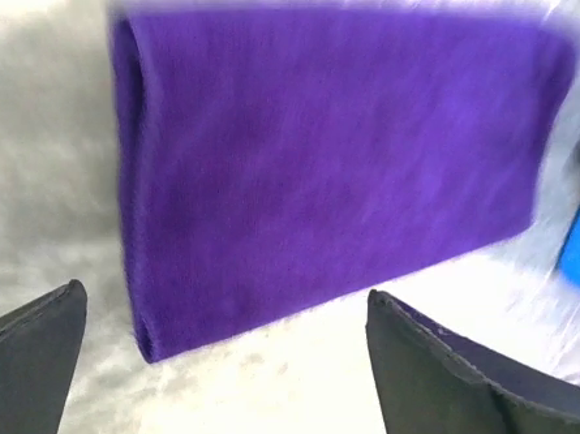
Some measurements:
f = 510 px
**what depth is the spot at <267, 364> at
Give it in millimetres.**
roughly 289 millimetres

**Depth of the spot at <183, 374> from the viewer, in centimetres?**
roughly 25.1 centimetres

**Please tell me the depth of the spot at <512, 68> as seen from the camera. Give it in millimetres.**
roughly 312 millimetres

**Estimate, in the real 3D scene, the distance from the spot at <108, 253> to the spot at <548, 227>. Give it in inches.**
roughly 15.4 inches

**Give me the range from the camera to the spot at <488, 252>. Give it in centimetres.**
roughly 40.6 centimetres

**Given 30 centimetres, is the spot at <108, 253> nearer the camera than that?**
yes

